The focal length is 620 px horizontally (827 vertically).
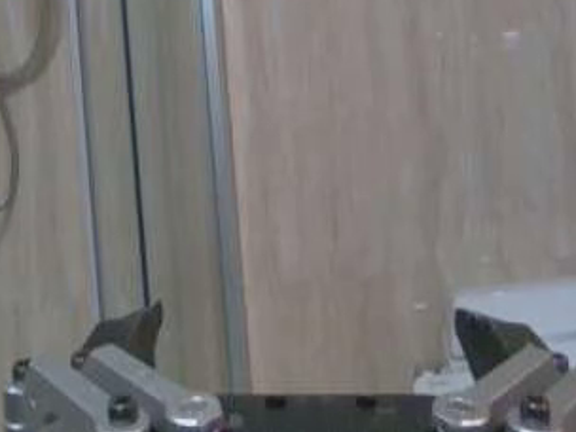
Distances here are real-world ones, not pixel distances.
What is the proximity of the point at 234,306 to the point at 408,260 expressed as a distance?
32.7 centimetres

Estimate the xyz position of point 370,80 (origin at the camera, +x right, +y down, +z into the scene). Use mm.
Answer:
(149, -185, 1105)

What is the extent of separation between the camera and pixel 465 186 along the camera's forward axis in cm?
110.5

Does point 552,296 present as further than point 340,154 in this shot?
No

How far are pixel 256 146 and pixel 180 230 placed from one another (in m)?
0.18

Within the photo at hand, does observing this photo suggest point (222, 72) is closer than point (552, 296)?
No

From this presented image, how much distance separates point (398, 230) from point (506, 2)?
35.7 centimetres

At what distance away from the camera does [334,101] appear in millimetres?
1117

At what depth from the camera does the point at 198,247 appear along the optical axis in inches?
44.81

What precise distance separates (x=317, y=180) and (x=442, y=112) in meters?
0.24

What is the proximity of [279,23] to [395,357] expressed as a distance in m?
0.51

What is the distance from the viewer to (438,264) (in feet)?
3.70

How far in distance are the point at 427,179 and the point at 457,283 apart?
151mm

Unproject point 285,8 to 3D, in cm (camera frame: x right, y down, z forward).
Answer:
(-0.6, -28.6, 110.9)

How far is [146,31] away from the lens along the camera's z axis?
40.13 inches

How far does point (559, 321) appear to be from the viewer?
863 millimetres

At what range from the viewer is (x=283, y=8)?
43.69 inches

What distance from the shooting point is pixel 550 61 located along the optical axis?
1060 millimetres

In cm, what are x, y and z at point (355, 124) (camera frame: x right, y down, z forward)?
(12.2, -12.7, 111.8)

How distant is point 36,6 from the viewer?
3.791ft
